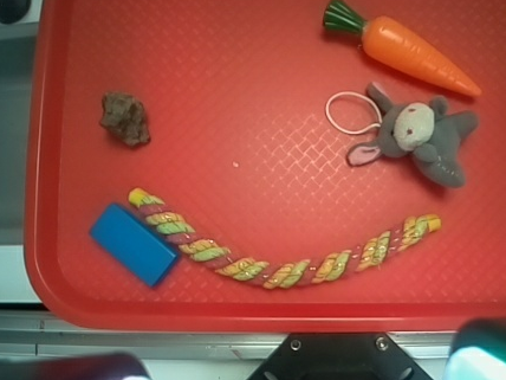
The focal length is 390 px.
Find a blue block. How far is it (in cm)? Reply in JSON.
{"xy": [117, 230], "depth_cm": 26.5}
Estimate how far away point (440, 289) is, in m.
0.279
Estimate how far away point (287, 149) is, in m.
0.282
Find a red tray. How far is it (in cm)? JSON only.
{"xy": [212, 34], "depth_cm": 28.6}
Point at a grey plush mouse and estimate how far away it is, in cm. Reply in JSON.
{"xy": [419, 129], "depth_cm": 25.1}
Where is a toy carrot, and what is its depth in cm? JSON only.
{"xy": [393, 44], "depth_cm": 26.8}
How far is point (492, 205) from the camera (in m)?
0.283
